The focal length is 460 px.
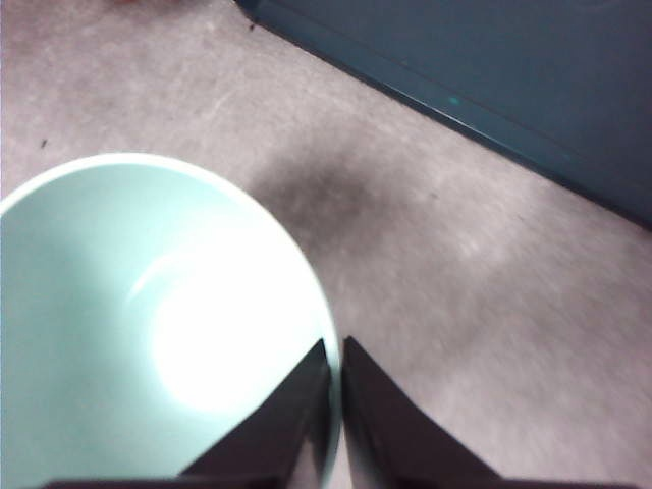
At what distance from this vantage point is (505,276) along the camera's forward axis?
0.181m

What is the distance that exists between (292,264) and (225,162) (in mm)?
119

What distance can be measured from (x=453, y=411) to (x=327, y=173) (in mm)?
110

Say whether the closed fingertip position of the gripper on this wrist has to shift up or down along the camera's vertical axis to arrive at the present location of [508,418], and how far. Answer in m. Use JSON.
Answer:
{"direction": "down", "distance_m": 0.036}

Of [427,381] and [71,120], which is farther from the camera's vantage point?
[71,120]

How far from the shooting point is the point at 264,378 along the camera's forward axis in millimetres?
162

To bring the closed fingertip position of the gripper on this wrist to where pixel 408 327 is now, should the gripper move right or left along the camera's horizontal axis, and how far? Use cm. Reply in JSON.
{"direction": "right", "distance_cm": 2.9}

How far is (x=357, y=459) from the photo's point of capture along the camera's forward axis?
0.098 m

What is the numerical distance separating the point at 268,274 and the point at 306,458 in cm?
8.5

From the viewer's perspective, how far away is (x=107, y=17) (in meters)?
0.239

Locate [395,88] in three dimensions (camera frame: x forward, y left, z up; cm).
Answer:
(19.5, -2.6, 6.6)

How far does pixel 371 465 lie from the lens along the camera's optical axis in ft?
0.262

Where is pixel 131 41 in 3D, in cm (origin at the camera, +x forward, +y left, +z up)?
(23.3, 10.2, 10.2)

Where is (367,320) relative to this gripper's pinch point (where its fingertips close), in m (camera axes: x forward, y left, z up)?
(0.066, -0.013, -0.002)

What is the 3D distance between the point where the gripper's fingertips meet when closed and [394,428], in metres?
0.046

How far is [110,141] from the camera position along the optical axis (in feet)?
0.747

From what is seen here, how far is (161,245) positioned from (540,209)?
0.143 meters

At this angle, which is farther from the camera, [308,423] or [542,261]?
[542,261]

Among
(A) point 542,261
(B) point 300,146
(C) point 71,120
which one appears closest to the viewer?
(A) point 542,261

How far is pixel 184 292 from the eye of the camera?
167 millimetres

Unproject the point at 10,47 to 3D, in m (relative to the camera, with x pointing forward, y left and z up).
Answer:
(0.250, 0.177, 0.107)

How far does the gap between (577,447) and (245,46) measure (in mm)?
219

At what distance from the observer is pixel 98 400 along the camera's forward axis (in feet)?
0.523

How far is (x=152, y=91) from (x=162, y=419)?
6.05 inches

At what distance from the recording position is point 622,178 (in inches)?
6.77

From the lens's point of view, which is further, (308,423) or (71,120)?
(71,120)

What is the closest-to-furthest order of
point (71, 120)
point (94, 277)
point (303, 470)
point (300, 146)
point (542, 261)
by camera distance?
point (303, 470)
point (94, 277)
point (542, 261)
point (300, 146)
point (71, 120)
